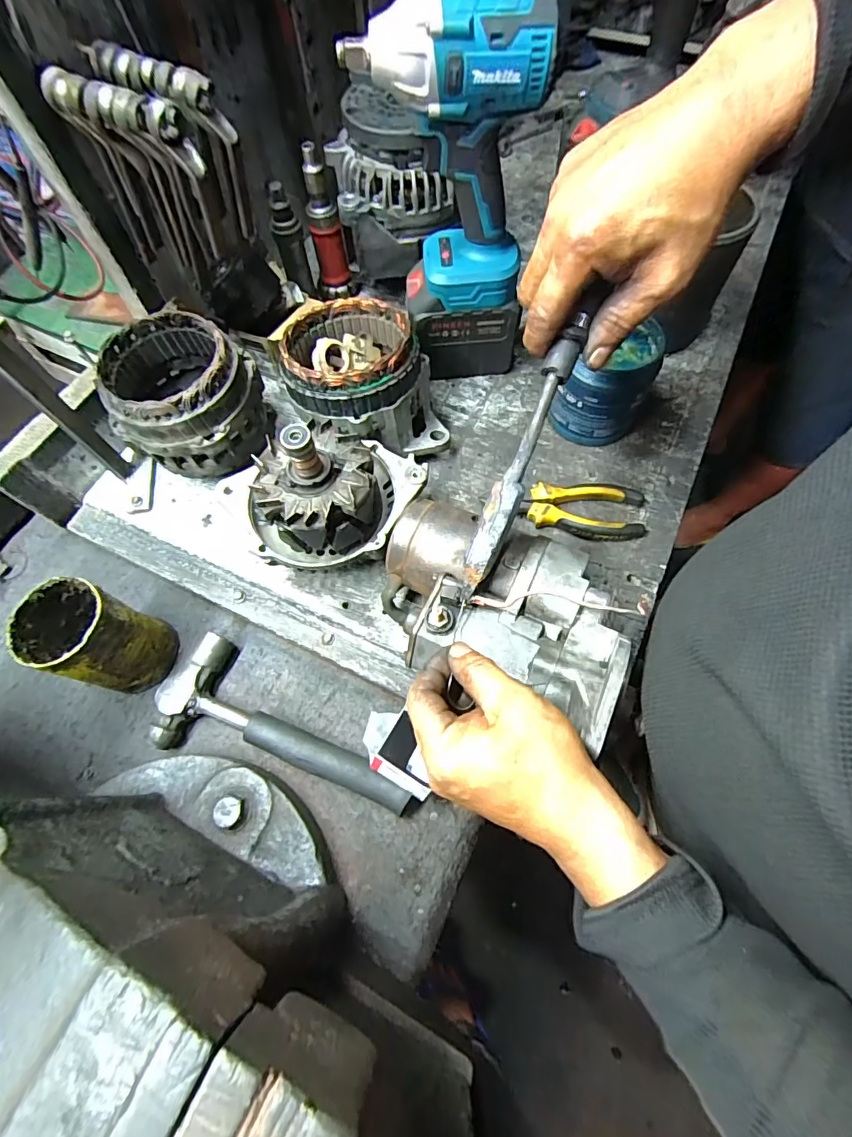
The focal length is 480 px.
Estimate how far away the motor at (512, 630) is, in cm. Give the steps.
Edge pixels: (386, 556), (628, 674)
Real size across the view: about 21.3 cm
Apparent size = sqrt((628 - 386)^2 + (674 - 556)^2) = 269 px
Depth = focal length * real size / apparent size = 480 * 21.3 / 269 = 38.0 cm
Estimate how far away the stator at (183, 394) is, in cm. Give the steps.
Edge pixels: (96, 390), (263, 390)
Real size across the view: about 16.1 cm
Apparent size = 263 - 96 = 167 px
Depth = focal length * real size / apparent size = 480 * 16.1 / 167 = 46.3 cm
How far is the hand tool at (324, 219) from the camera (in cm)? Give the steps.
Edge pixels: (307, 140), (340, 297)
Real size across the view: about 18.3 cm
Apparent size = sqrt((340 - 307)^2 + (297 - 140)^2) = 160 px
Depth = focal length * real size / apparent size = 480 * 18.3 / 160 = 54.9 cm
